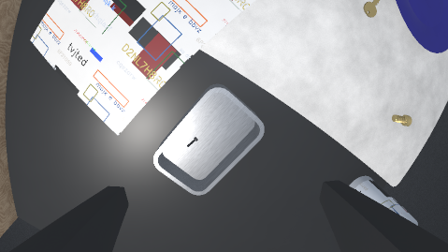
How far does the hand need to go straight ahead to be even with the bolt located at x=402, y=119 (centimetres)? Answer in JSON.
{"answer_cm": 20}
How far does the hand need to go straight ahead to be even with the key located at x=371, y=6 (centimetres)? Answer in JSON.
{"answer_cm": 21}
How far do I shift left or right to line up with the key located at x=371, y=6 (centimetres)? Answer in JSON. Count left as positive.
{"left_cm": -21}
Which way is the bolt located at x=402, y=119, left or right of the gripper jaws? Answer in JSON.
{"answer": "right"}
